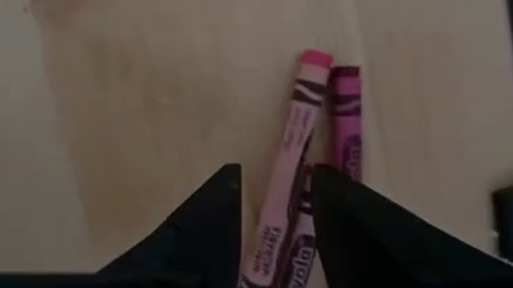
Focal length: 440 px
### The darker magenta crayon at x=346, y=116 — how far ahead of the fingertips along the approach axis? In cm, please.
2.6 cm

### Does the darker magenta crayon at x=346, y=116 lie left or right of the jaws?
Right

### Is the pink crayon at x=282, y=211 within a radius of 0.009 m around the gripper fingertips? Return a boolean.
False

